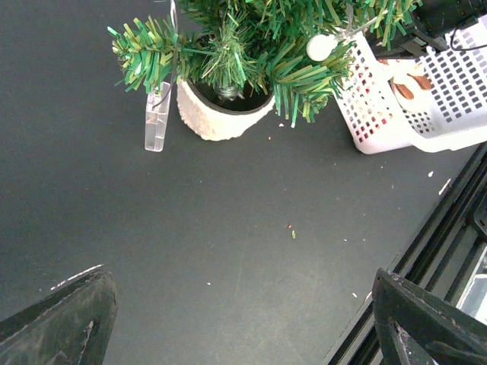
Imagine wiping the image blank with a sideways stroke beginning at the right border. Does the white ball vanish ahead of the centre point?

yes

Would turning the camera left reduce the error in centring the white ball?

no

